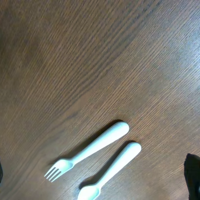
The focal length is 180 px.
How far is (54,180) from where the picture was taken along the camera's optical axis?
30.8 centimetres

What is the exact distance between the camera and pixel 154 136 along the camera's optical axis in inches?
10.32

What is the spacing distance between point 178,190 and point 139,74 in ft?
0.731

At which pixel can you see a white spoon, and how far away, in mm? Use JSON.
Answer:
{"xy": [115, 170], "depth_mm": 282}

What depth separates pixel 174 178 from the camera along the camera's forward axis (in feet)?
0.984

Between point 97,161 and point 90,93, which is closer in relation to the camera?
point 90,93

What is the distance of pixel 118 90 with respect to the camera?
22.9 centimetres

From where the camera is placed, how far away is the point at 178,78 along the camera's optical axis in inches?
8.74

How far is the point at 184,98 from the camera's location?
0.767ft

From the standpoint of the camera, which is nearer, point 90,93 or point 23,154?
point 90,93

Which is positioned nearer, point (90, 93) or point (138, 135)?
point (90, 93)

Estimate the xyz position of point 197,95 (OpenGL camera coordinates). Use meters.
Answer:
(0.121, 0.006, -0.232)

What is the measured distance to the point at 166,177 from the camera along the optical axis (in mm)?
300

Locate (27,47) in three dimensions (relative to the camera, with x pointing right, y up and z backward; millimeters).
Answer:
(-84, 61, -205)

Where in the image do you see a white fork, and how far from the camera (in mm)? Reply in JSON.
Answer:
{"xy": [90, 150], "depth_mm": 263}

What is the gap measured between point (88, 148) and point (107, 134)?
0.119 feet

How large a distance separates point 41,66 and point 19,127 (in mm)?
103

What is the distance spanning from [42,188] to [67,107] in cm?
17.7

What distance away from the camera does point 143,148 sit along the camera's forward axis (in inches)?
10.71
